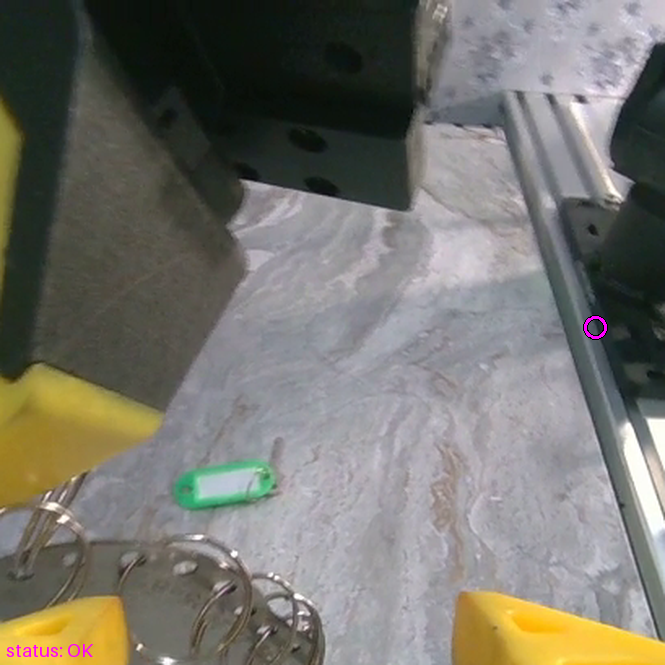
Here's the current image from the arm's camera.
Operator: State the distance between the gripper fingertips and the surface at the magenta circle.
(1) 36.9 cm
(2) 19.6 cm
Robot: 1
